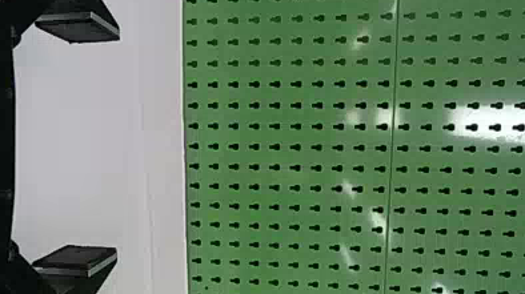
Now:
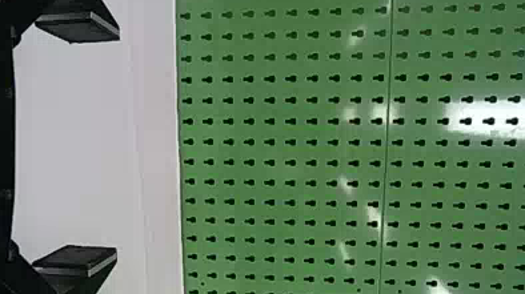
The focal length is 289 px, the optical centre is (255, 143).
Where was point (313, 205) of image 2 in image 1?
[318, 210]
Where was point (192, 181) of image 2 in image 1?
[197, 185]
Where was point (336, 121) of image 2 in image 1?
[341, 127]
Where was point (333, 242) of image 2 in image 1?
[338, 248]
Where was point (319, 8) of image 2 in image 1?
[324, 14]
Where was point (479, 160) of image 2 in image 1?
[484, 166]
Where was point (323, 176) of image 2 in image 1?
[328, 181]
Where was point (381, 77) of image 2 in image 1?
[387, 83]
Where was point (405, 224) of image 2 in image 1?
[410, 230]
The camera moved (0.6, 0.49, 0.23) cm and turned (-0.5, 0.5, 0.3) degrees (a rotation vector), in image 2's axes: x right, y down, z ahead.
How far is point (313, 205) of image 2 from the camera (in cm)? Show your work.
In image 1: (318, 210)
Lens distortion: small
With the camera's turn undone = (318, 210) rotated by (0.5, -0.5, -0.3) degrees = (316, 207)
Shift in x = 316 - 313 = 3 px, too small to triangulate
Depth by eye ≈ 70.7 cm
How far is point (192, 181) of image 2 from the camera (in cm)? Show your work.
In image 1: (197, 185)
Lens distortion: small
With the camera's turn undone = (197, 185) rotated by (0.5, -0.5, -0.3) degrees = (195, 183)
Shift in x = 195 - 192 = 3 px, too small to triangulate
Depth by eye ≈ 72.5 cm
